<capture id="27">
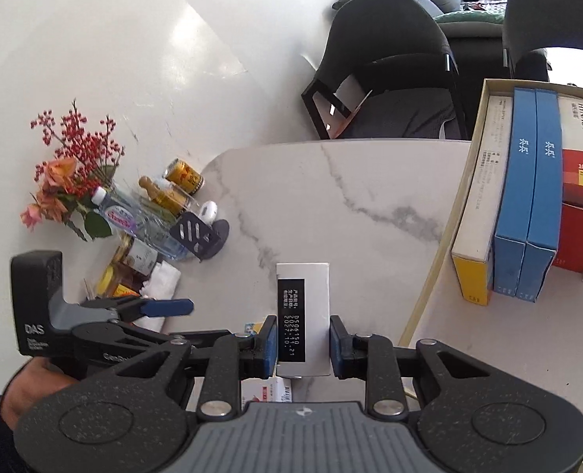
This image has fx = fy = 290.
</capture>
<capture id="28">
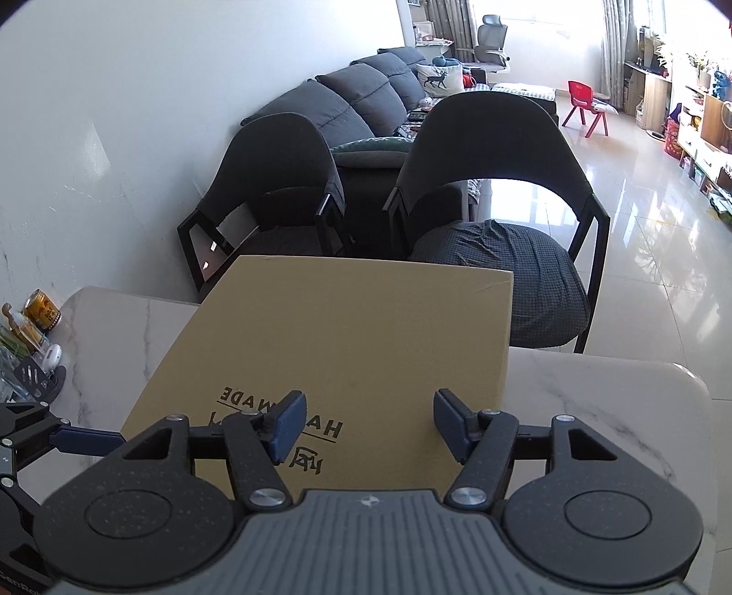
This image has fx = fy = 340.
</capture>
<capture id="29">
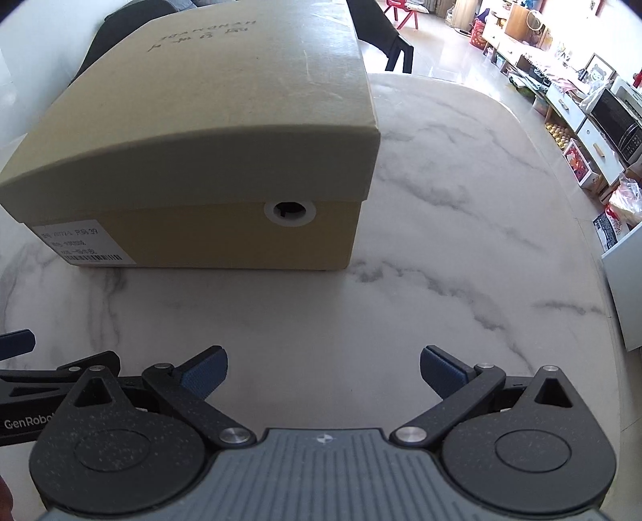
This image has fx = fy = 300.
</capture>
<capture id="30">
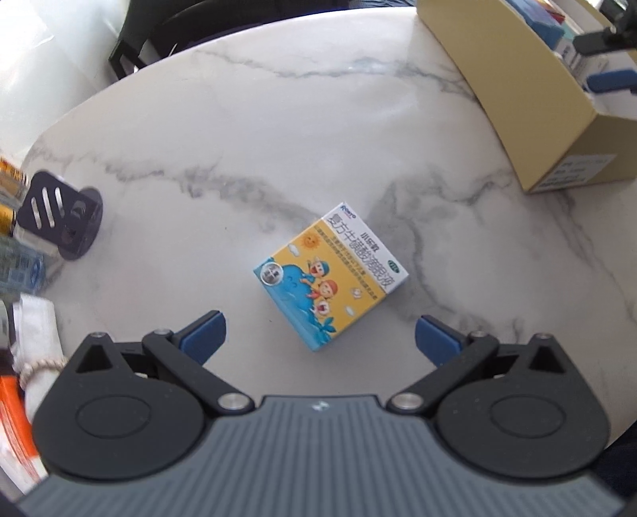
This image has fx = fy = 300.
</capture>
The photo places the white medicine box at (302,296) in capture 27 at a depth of 132 mm.
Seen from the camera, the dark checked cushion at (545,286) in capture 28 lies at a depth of 764 mm.
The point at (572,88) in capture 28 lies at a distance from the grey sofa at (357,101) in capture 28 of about 2197 mm.
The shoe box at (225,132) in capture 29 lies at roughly 102 mm from the camera.
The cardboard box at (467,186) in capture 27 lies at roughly 196 mm from the camera.
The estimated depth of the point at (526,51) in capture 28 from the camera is 2815 mm.
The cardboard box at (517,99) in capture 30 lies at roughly 182 mm from the camera.
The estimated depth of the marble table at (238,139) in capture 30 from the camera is 259 mm.
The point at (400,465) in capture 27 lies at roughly 38 mm from the camera.
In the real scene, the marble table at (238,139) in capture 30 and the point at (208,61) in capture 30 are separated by 156 mm, point to point.
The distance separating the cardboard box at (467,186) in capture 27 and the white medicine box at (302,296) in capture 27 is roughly 160 mm.
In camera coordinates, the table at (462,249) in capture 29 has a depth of 225 mm.
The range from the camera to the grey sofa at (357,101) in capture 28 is 1540 mm.
